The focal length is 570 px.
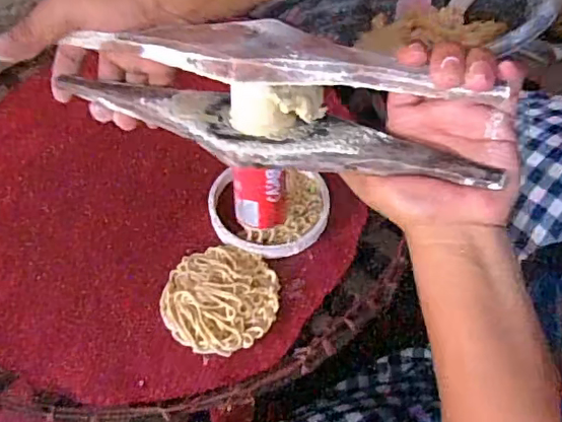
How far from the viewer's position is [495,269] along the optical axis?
301 mm

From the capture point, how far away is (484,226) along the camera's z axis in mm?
304

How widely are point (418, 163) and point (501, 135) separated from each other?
49 mm

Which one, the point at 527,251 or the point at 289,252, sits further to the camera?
the point at 527,251

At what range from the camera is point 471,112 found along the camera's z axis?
0.322m

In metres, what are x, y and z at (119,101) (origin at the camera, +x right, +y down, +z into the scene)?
(-0.106, -0.071, 0.375)

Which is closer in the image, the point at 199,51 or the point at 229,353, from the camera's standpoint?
the point at 199,51

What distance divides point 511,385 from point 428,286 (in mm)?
63

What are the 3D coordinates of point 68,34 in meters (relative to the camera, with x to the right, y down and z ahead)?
(-0.123, -0.102, 0.332)

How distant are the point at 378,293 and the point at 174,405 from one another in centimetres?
14.7

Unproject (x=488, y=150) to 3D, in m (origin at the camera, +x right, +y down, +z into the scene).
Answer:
(0.115, -0.033, 0.317)

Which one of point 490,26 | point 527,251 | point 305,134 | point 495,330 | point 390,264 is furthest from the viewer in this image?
point 490,26

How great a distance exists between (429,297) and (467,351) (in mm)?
33

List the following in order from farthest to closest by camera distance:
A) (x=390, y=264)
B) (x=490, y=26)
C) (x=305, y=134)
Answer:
(x=490, y=26)
(x=390, y=264)
(x=305, y=134)

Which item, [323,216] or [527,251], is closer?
[323,216]

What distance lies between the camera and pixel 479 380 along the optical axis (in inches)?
11.38

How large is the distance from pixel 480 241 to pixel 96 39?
0.245 m

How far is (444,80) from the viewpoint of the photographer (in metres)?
0.296

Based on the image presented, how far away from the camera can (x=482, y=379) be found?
28.9 cm

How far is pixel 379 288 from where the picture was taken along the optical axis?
38.2cm

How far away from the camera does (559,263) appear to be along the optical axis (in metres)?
0.356

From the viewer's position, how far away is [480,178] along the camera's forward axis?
30.5cm

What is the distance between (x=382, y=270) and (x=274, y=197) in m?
0.092
